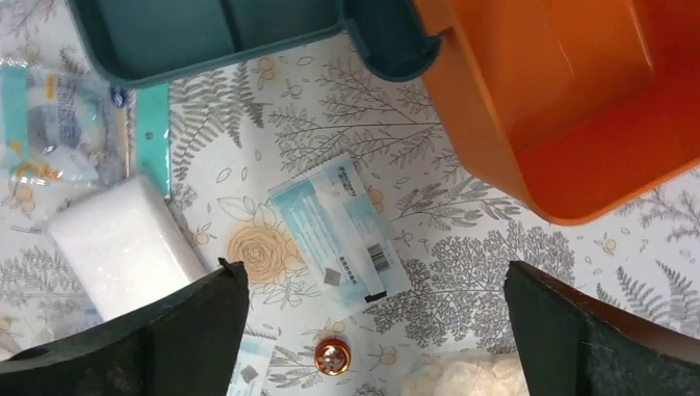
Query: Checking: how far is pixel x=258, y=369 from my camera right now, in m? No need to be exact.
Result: 0.32 m
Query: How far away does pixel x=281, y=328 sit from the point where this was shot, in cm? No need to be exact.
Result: 32 cm
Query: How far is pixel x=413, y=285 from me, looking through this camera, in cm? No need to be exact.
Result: 32 cm
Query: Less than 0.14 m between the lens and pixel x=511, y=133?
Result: no
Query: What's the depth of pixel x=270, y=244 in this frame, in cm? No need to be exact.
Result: 31 cm
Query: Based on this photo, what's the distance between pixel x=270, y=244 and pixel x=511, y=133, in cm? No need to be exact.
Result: 18 cm
